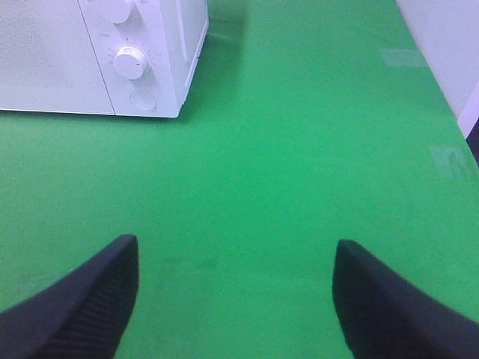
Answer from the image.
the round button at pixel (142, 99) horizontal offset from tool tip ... 123 mm to the left
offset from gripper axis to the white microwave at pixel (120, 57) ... 133 mm to the left, 33 mm up
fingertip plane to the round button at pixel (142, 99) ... 405 mm
